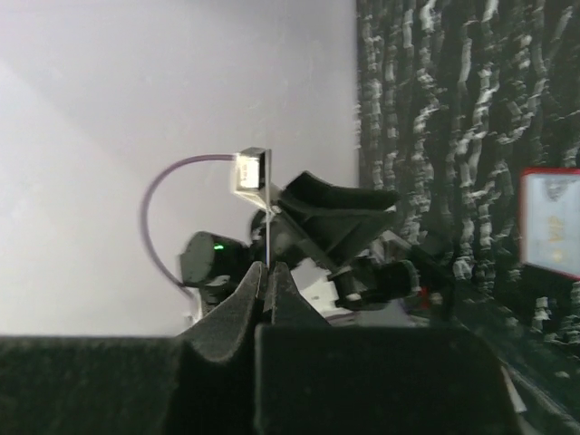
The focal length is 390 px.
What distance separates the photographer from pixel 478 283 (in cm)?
52.4

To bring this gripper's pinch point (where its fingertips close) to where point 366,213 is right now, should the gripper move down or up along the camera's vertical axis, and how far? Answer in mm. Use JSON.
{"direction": "up", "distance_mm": 23}

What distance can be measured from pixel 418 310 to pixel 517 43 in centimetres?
44.6

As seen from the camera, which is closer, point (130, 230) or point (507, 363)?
point (507, 363)

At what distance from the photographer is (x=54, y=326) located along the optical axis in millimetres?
858

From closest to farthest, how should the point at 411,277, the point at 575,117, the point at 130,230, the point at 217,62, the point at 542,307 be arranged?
the point at 575,117
the point at 542,307
the point at 411,277
the point at 217,62
the point at 130,230

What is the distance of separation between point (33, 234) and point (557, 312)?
2.912 ft

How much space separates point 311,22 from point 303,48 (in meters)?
0.053

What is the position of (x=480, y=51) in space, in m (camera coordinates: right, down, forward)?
(0.226, -0.197, 0.464)

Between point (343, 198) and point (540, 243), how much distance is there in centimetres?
21.1

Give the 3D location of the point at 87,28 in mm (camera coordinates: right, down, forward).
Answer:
(-367, -342, 708)

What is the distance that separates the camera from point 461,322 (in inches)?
22.57

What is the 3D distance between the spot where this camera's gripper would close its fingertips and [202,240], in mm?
286

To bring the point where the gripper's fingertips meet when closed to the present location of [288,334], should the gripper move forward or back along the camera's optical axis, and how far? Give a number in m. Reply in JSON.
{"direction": "back", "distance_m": 0.115}

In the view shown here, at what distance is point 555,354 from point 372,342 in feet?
1.614

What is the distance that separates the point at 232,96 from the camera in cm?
80.7

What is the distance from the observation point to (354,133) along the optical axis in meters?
0.869

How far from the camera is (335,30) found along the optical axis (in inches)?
32.13

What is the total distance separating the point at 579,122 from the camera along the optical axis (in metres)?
0.355

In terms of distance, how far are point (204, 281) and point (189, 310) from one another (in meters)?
0.560

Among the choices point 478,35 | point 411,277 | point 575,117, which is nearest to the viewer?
point 575,117

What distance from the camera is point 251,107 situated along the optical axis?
2.700 ft

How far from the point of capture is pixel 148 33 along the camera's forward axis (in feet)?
2.412

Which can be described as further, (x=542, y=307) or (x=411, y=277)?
(x=411, y=277)

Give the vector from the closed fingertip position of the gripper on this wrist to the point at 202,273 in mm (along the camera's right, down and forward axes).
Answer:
(-84, 39, 261)

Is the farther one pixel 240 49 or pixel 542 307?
pixel 240 49

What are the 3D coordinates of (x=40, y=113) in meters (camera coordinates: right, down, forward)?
(-0.467, -0.194, 0.729)
